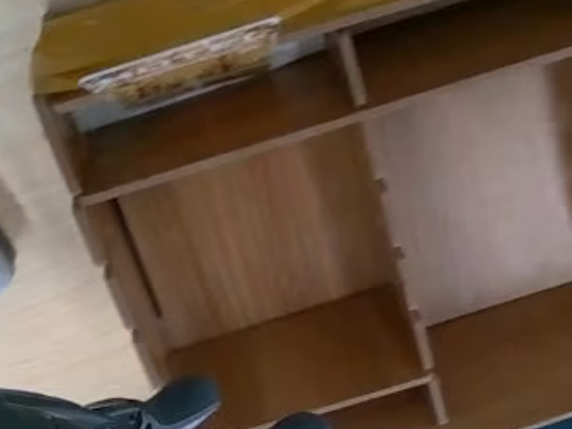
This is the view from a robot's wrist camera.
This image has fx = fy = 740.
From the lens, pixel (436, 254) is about 0.326m away.
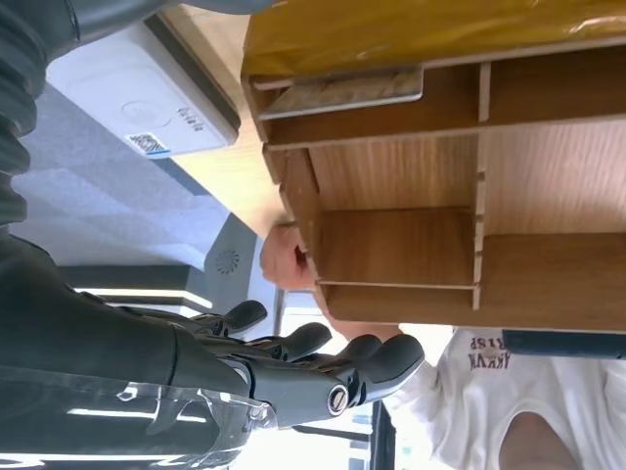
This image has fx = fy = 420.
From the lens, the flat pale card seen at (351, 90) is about 0.156m away.
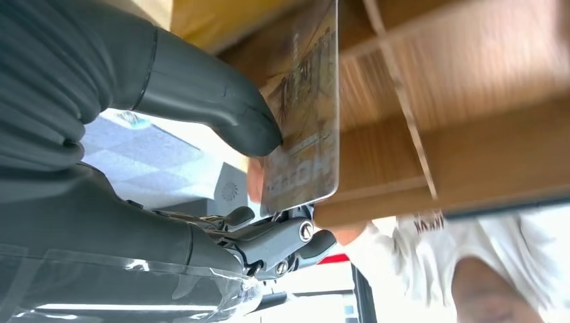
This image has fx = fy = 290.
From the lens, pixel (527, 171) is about 0.194m away.
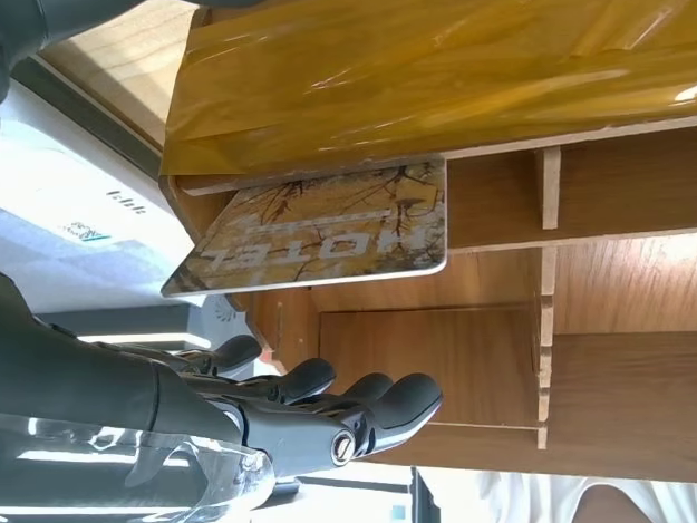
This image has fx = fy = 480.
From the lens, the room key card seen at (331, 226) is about 0.101m away.
